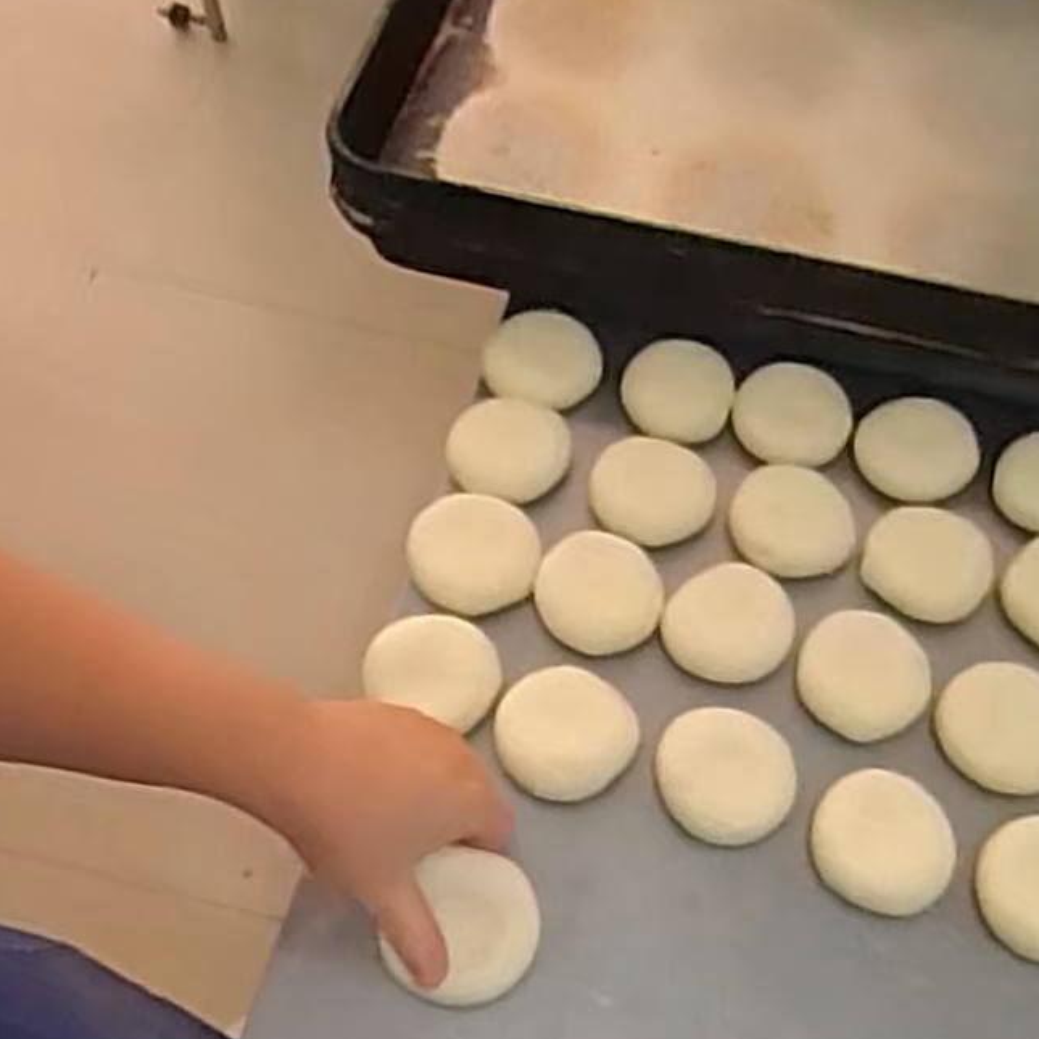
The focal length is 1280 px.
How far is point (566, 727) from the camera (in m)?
0.605
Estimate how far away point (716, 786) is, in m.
0.593
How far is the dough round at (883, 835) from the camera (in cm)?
59.2
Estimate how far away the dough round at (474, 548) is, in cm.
66.1
